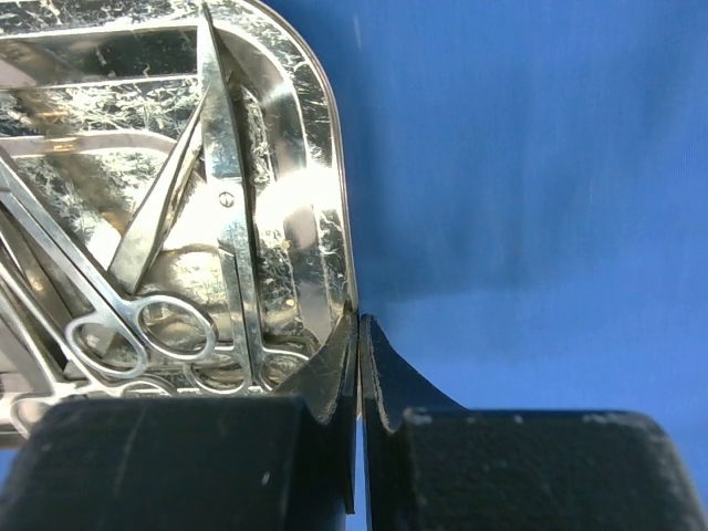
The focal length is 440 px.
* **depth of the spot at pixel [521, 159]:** 125 millimeters.
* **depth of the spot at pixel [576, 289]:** 154 millimeters.
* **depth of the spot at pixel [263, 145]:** 119 millimeters.
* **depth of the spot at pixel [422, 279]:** 153 millimeters.
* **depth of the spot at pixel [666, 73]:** 109 millimeters.
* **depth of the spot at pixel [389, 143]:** 122 millimeters.
